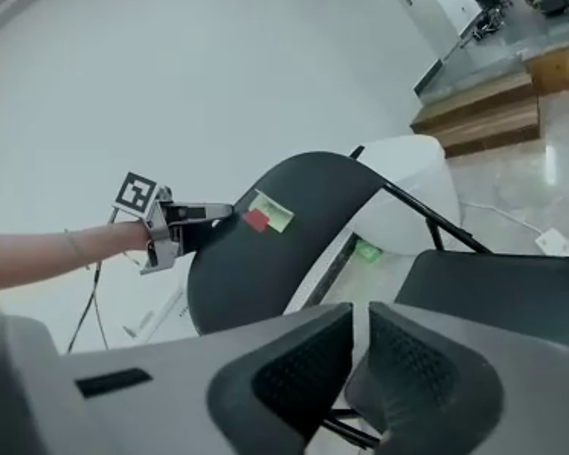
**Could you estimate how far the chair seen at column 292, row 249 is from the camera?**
About 41.4 cm.

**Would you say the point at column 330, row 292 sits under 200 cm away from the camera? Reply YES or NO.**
YES.

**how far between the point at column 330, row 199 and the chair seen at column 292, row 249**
Best guess: 11.8 cm.

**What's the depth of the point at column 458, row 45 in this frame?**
Looks like 194.9 cm.

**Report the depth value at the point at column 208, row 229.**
The point at column 208, row 229 sits about 43.4 cm away.

